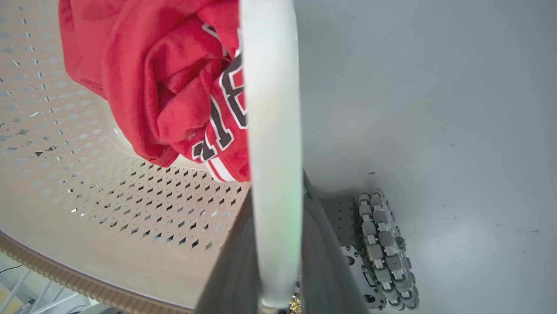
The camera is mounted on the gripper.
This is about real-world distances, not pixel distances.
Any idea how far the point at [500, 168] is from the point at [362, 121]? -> 0.277 m
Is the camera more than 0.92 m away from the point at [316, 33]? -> Nope
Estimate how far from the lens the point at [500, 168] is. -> 0.388 m
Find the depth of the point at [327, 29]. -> 0.370 m
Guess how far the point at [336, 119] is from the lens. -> 0.430 m
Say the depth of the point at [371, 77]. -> 0.382 m
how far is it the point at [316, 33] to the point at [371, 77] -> 0.125 m
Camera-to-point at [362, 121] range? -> 0.419 m
